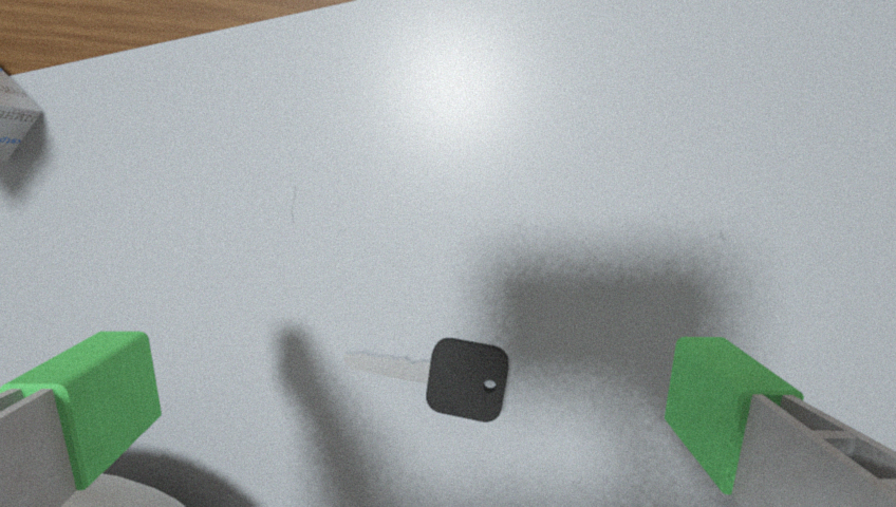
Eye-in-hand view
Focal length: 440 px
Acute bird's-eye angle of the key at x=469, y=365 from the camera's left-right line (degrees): 8
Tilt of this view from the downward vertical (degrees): 12
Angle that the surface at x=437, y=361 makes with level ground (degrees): 0
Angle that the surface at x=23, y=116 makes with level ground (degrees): 90
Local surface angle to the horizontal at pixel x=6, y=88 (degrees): 90
